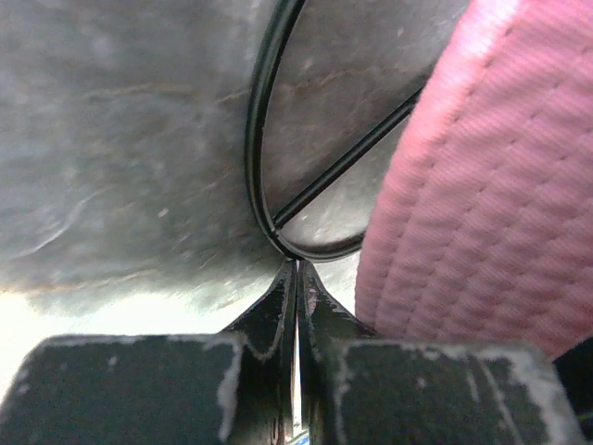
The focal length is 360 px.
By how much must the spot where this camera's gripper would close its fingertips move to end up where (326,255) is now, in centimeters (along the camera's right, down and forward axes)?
(1.3, -0.4, 1.3)

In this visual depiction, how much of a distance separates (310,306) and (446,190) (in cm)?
4.9

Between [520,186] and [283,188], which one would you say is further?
[283,188]

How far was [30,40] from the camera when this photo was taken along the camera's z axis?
5.7 centimetres

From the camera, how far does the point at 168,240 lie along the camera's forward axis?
0.098 metres

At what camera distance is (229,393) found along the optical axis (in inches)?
1.28

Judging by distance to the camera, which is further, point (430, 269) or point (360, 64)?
point (360, 64)

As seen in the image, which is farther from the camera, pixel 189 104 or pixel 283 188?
pixel 283 188

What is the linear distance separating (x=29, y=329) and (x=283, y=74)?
0.088 meters

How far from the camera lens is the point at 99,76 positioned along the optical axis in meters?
0.066

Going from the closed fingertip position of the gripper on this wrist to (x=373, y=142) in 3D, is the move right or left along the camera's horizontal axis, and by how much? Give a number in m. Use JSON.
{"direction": "right", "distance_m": 0.030}

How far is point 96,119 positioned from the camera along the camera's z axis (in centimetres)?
7.0

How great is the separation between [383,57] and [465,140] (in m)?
0.068

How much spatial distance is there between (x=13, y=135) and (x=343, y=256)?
137mm

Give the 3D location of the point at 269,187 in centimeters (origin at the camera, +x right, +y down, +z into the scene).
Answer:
(-1.0, -1.1, 11.4)

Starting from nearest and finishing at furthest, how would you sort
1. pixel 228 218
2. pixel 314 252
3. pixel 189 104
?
pixel 189 104
pixel 228 218
pixel 314 252

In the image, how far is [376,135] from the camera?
0.138 metres

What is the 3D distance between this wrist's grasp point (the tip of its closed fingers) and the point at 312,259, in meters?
0.009

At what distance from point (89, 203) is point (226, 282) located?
0.058m

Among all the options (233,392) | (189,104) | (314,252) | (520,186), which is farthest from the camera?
(314,252)

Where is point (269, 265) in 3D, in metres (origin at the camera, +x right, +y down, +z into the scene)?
(-0.013, 0.017, 0.139)

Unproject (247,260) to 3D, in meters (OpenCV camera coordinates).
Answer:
(-0.019, 0.013, 0.128)

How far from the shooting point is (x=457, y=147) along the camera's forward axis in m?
0.061

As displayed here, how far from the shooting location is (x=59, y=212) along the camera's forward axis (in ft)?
0.245

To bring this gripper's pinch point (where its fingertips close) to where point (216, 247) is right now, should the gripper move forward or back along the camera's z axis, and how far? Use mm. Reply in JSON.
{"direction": "back", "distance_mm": 36}

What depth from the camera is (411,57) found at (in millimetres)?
127

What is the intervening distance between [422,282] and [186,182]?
61 mm
